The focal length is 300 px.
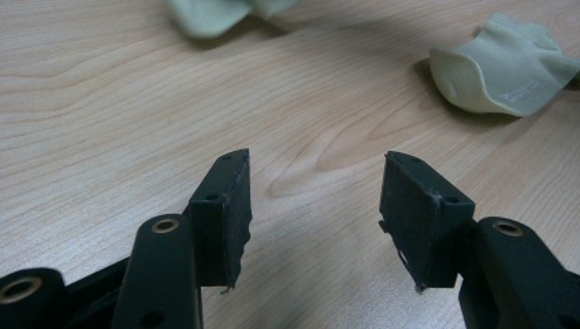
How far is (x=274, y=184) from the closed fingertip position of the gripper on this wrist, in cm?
2.8

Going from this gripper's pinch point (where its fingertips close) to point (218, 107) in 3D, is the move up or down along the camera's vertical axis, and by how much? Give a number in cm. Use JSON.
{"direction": "up", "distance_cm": 3.8}

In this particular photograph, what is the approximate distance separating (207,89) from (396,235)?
0.409 ft

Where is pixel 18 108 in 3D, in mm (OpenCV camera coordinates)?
(-126, -26, 137)

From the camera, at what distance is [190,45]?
18.6cm

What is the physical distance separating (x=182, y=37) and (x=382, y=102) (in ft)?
0.438

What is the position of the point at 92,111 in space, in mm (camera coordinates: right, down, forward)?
(-96, -26, 143)

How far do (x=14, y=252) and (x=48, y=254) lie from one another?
1.1 cm

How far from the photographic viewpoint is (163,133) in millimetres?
142

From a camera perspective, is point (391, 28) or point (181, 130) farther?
point (391, 28)

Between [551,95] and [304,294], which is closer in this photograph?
[304,294]

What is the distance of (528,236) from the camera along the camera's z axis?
0.064 metres

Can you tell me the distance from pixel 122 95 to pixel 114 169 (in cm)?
4.7

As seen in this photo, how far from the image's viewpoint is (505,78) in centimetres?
22.4

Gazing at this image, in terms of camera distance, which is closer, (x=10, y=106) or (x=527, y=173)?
(x=10, y=106)

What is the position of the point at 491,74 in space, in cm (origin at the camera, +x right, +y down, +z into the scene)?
(15.4, -6.9, 22.5)

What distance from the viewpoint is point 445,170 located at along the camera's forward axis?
0.525 feet

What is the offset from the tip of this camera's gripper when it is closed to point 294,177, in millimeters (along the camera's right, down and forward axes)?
(-7, -1, 27)

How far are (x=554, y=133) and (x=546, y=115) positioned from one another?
0.018m

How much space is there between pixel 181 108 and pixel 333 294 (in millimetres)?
114

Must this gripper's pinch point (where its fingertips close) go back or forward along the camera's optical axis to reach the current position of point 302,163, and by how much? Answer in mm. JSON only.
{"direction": "forward", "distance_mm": 33}

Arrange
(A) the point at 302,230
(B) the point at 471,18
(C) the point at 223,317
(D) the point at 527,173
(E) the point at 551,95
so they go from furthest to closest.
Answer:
(B) the point at 471,18 → (E) the point at 551,95 → (D) the point at 527,173 → (A) the point at 302,230 → (C) the point at 223,317

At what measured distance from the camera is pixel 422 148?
0.167 m

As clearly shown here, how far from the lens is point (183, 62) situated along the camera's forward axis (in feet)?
0.576

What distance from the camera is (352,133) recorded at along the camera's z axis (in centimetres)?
16.4

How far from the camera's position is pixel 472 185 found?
0.157 metres

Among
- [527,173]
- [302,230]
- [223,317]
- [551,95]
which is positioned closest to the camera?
[223,317]
